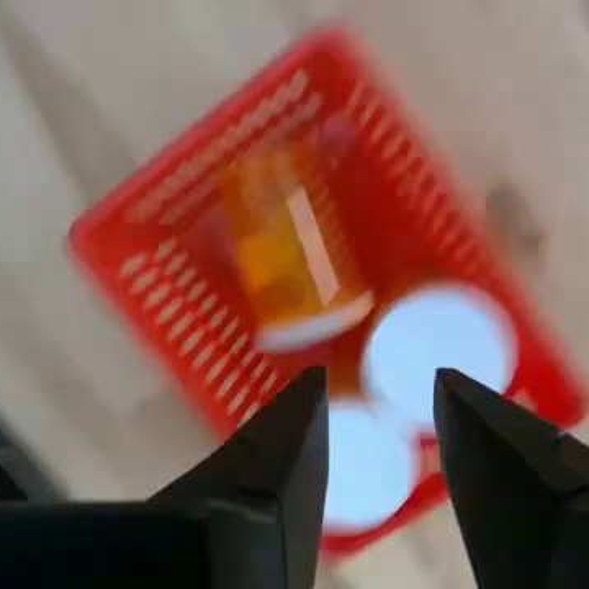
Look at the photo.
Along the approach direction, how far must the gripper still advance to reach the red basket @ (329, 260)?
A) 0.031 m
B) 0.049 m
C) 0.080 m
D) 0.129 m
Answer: C
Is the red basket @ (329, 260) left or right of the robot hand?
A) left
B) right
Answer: A
